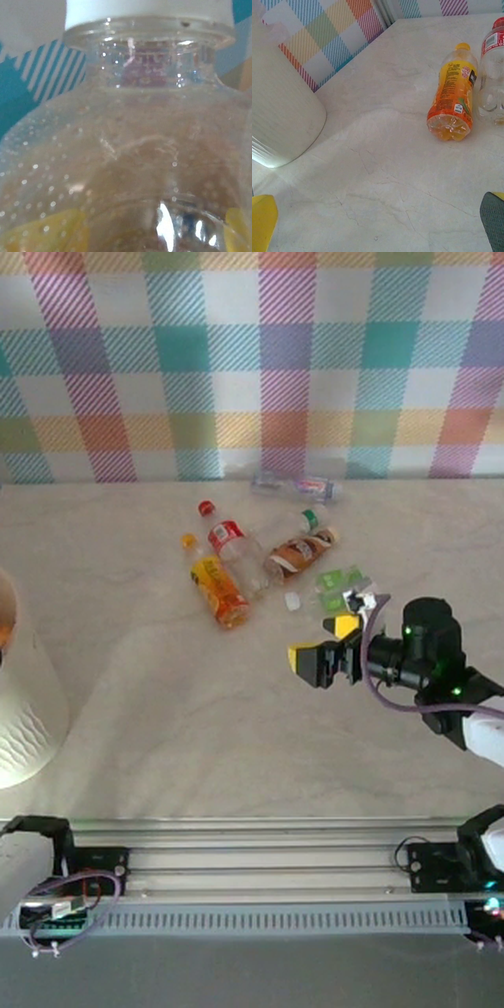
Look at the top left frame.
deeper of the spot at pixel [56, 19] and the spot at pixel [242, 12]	The spot at pixel [242, 12].
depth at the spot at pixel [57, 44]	234 millimetres.
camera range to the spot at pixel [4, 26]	204 millimetres.
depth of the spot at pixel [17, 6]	201 millimetres.
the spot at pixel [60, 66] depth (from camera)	247 millimetres.
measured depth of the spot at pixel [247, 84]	506 millimetres.
